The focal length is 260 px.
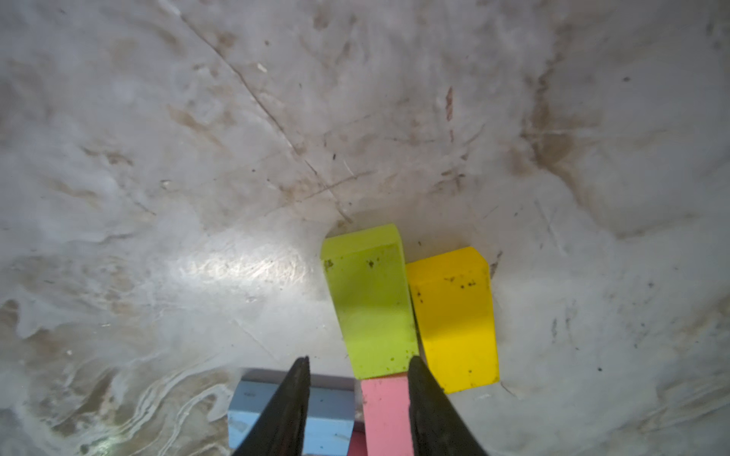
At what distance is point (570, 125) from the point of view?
0.09m

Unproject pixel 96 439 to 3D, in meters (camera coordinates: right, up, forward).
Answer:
(-0.153, -0.116, 0.149)

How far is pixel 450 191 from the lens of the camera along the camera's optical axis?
9.8 centimetres

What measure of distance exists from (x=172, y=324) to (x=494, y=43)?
0.542 feet

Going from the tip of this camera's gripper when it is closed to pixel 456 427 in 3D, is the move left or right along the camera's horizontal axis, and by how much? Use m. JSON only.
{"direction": "right", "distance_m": 0.023}

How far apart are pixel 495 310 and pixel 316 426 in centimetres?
9.9

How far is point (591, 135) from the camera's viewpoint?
0.299 ft

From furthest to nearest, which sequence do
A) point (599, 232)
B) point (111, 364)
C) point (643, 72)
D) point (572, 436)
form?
point (572, 436)
point (111, 364)
point (599, 232)
point (643, 72)

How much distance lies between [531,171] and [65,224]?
179 millimetres

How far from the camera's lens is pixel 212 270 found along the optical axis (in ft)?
0.36

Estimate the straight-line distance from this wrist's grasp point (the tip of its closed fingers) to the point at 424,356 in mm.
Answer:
36

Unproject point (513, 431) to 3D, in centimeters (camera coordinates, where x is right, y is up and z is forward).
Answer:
(9.3, -11.6, 15.4)

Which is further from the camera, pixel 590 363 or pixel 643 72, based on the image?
pixel 590 363

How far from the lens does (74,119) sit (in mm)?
85

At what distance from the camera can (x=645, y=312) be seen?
0.399 feet

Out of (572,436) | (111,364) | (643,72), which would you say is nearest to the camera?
(643,72)

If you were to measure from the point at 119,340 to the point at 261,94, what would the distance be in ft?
0.42

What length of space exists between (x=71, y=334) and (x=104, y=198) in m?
0.07

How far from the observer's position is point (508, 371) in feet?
0.44

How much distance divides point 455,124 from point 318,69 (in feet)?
0.16

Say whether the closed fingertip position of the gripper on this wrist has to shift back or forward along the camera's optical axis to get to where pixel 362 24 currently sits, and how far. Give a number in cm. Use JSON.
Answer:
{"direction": "back", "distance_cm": 1.8}

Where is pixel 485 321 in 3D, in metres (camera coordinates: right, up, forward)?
(0.049, -0.035, 0.100)

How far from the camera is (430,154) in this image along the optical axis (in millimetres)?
92

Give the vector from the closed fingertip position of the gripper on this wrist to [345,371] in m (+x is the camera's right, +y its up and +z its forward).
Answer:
(-0.008, -0.020, 0.037)

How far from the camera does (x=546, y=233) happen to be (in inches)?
4.14

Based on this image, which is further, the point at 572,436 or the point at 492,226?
the point at 572,436
